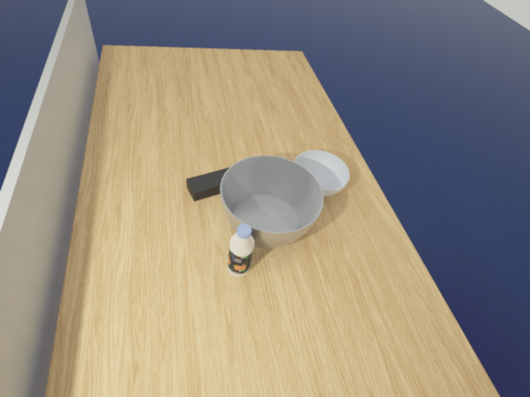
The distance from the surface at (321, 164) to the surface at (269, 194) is 21.3 centimetres.
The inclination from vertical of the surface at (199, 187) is 88°.
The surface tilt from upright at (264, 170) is 15°.
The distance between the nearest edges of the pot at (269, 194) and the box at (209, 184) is 2.4 centimetres.
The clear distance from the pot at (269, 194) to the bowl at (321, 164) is 2.1 centimetres.
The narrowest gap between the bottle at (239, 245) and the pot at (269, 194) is 1.0 centimetres.
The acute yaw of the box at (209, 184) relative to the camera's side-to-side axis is 29°.
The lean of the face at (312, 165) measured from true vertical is 50°.
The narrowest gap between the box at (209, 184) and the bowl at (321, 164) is 15.9 centimetres.
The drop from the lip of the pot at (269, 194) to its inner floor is 11.7 centimetres.
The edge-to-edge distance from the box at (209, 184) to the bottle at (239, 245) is 20.5 centimetres.
